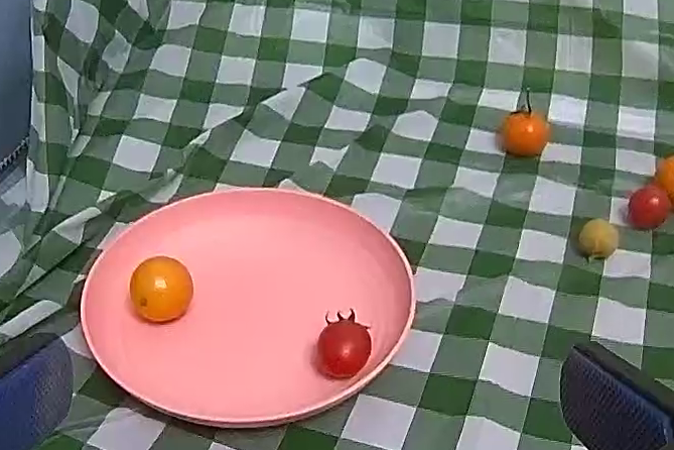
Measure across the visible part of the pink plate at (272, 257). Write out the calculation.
Physical span ≈ 19.7 cm
Opposite edges: (81, 307), (413, 307)
Span in the image = 413 − 81 = 332 px
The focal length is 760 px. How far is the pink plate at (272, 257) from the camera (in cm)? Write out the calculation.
Depth = focal length × physical span / span in the image = 760 × 19.7 / 332 = 45.1 cm
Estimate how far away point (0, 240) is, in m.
0.468
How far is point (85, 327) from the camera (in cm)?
40.9
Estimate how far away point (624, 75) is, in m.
0.617
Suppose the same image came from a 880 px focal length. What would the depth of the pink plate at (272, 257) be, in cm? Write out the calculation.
Depth = focal length × physical span / span in the image = 880 × 19.7 / 332 = 52.2 cm
